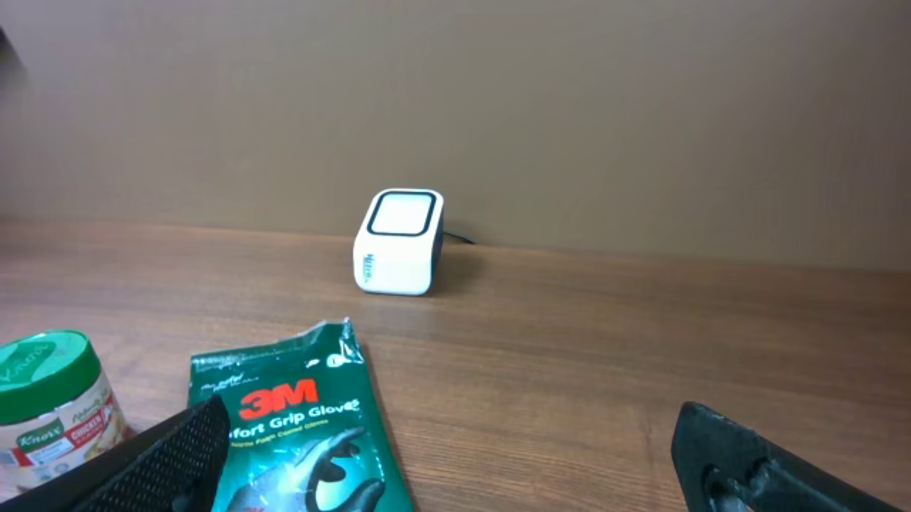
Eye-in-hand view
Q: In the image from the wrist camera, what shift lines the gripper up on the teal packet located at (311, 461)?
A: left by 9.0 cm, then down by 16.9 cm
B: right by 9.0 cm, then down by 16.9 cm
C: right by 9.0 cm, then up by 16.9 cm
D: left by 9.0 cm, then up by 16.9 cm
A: A
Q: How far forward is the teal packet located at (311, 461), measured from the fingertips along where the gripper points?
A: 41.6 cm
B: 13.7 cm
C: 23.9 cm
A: B
